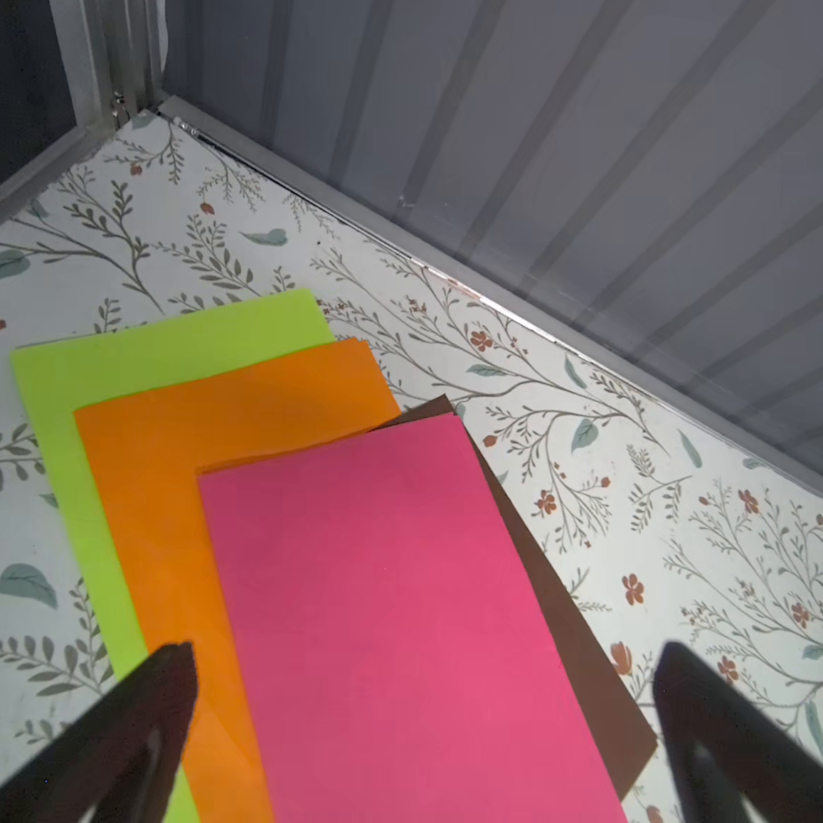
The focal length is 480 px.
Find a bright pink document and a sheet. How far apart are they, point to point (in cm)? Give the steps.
Bright pink document: pixel (416, 711), depth ≈ 21.6 cm
Sheet: pixel (288, 403), depth ≈ 26.0 cm
Difference in the image plane ≈ 14.7 cm
Depth difference = 26.0 − 21.6 = 4.4 cm
Straight-line distance = √(difference in the image plane² + depth difference²) = √(14.7² + 4.4²) = 15.3 cm
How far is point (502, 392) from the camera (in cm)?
32.2
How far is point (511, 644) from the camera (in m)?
0.247
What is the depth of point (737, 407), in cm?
42.4
